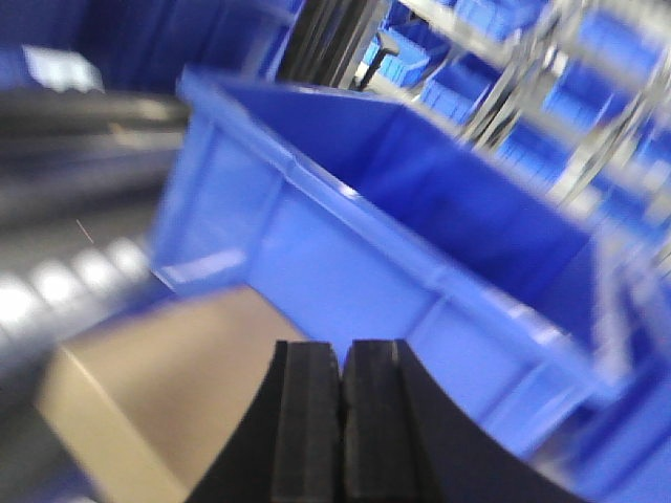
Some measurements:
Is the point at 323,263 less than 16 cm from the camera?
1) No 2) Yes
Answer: 1) No
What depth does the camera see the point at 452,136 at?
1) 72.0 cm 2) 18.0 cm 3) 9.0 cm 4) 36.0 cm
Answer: 1) 72.0 cm
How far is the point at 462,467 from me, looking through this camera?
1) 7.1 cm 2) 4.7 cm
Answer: 1) 7.1 cm
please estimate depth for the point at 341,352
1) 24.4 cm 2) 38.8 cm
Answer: 2) 38.8 cm
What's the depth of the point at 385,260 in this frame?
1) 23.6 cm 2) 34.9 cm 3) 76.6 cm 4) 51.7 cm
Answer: 2) 34.9 cm
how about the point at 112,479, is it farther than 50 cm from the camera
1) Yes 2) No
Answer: 2) No
